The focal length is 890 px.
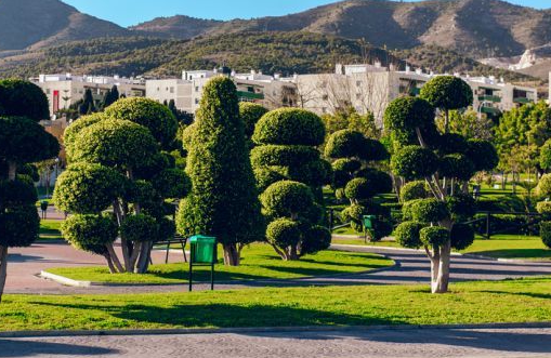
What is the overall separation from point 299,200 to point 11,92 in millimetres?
16164

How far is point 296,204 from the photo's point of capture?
3587 cm

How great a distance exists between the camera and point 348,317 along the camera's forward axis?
20767mm

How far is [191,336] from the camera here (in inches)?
735

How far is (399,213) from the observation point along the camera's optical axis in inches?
2212

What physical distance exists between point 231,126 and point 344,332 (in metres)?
14.9

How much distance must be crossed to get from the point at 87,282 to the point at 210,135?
7.57 m

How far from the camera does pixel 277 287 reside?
27.7 metres

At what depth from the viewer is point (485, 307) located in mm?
22349

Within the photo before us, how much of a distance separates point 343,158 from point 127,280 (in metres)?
24.1

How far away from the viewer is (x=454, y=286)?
2741 centimetres

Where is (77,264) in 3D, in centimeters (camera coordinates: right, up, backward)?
(-810, -350, -3611)

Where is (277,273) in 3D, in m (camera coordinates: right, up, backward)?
(0.08, -3.43, -32.50)

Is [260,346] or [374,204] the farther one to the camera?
[374,204]

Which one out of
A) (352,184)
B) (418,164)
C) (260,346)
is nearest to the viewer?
(260,346)

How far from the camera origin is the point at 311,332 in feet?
63.7

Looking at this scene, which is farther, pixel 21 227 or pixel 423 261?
pixel 423 261

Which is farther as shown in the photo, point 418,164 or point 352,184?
point 352,184

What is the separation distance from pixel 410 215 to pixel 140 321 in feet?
30.4

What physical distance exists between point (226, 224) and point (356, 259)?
29.0 ft

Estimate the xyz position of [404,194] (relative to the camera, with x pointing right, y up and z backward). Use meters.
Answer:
(4.94, -0.58, -34.40)

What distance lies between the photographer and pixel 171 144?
3407 cm

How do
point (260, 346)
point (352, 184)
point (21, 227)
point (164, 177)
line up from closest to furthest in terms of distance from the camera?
point (260, 346) → point (21, 227) → point (164, 177) → point (352, 184)
